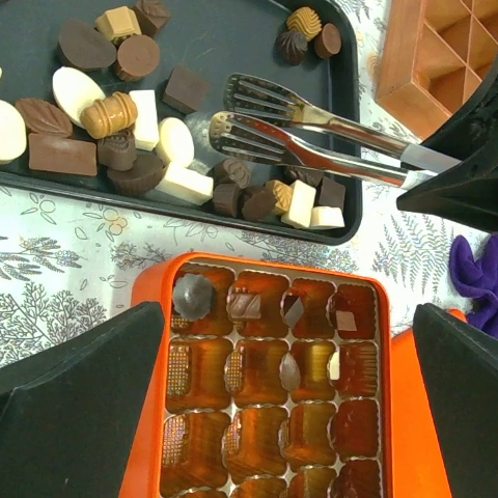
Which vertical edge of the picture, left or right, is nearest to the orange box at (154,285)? left
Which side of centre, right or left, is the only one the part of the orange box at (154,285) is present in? left
